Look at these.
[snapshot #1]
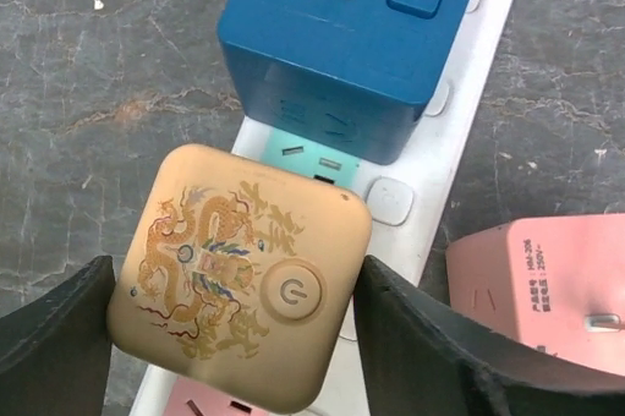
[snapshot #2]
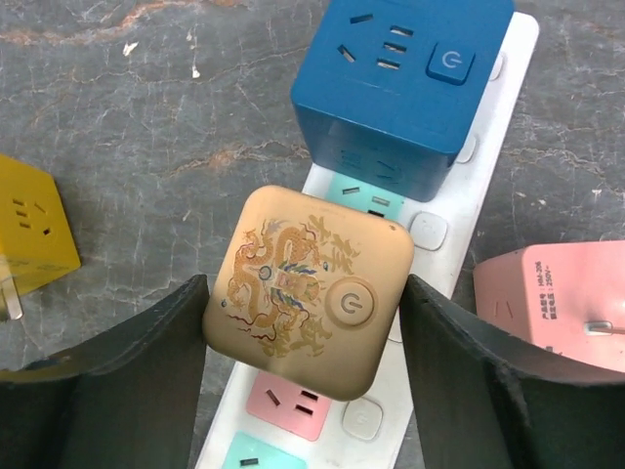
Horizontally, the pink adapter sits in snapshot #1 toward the right.
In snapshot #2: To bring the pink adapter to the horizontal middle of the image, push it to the left.
